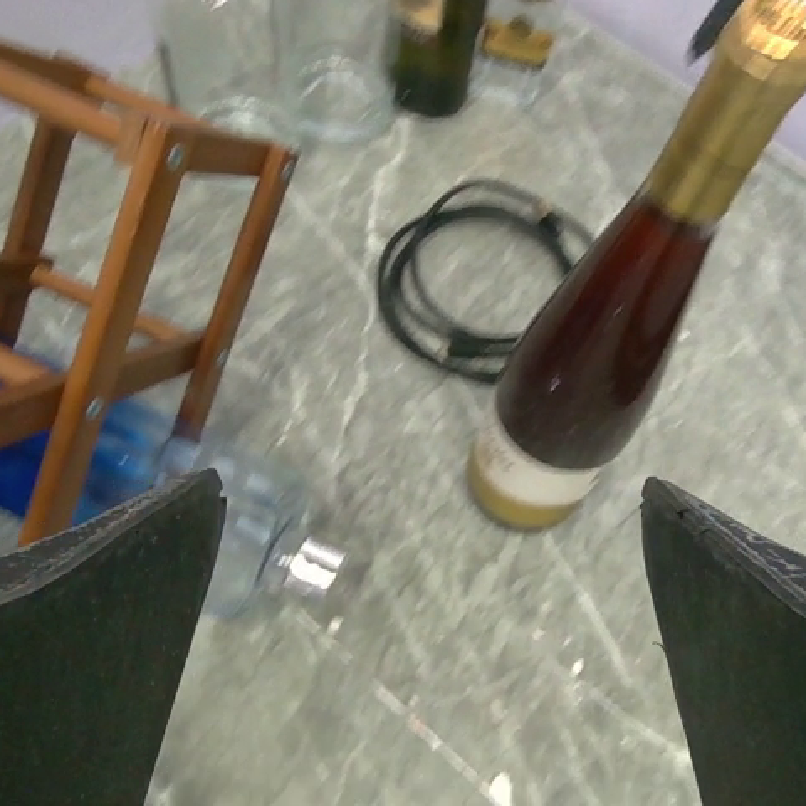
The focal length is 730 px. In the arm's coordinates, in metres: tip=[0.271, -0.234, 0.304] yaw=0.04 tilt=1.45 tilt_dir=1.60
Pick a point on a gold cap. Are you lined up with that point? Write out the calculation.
Gold cap: at (774, 41)
Going straight down, the gripper lands at: (367, 720)
Error right in the picture ≈ 0.084 m
Error up in the picture ≈ 0.123 m
Picture right, in the arm's axes = (cos(yaw), sin(yaw)) = (cos(0.04), sin(0.04)) = (0.999, 0.040)
Picture up, in the arm's axes = (-sin(yaw), cos(yaw)) = (-0.040, 0.999)
Move = error right · picture right + error up · picture up = 0.084 · (0.999, 0.040) + 0.123 · (-0.040, 0.999) = (0.079, 0.126) m
Target = tip + move = (0.271, -0.234) + (0.079, 0.126) = (0.350, -0.108) m
Length of the move = √(0.079² + 0.126²) = 0.149 m
Lined up (within 0.02 m)? 0.149 ≥ 0.02, so no
